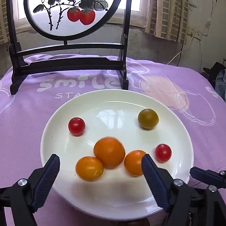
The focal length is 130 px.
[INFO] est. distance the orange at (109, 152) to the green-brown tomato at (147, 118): 10.6 cm
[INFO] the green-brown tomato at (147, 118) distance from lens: 23.6 cm
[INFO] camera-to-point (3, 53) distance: 74.6 cm
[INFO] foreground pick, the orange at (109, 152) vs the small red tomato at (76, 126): the orange
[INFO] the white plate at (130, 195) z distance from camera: 15.7 cm
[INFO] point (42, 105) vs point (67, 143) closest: point (67, 143)
